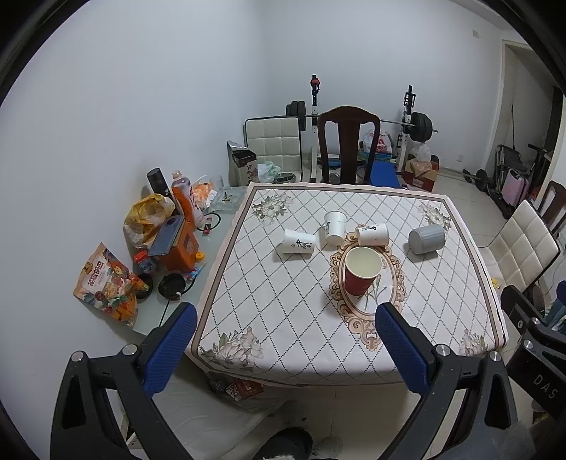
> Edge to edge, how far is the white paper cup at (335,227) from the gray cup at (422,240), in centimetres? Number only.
21.3
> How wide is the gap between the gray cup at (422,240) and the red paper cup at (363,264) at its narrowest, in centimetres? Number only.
19.3
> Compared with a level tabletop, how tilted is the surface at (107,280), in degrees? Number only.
56
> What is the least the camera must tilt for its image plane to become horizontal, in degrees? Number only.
46
